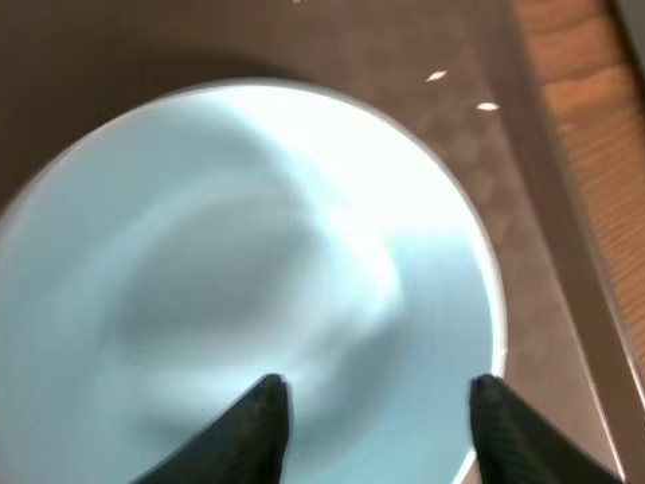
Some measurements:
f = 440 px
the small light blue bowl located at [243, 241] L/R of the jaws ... left
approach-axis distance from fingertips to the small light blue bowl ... 54 mm
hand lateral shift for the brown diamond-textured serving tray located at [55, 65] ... left by 102 mm
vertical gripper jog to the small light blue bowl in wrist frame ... up by 11 mm
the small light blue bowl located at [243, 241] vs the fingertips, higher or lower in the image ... higher
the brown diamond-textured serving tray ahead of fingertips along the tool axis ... 77 mm
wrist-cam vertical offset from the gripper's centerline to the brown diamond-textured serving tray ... up by 62 mm
